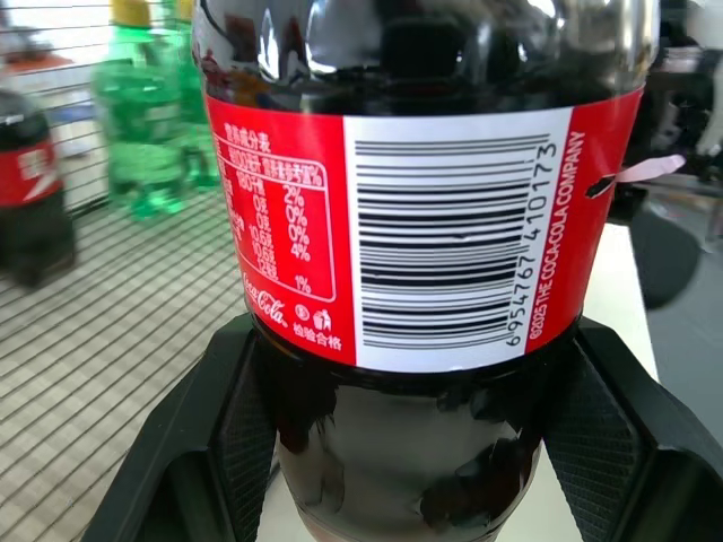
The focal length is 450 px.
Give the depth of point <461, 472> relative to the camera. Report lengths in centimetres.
7.2 cm

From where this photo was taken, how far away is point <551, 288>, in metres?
0.060 m

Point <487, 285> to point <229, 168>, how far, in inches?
1.5 in

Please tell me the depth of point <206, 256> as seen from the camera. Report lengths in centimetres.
34.5 cm

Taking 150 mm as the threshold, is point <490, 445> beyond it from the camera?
No

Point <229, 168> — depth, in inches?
2.4 in

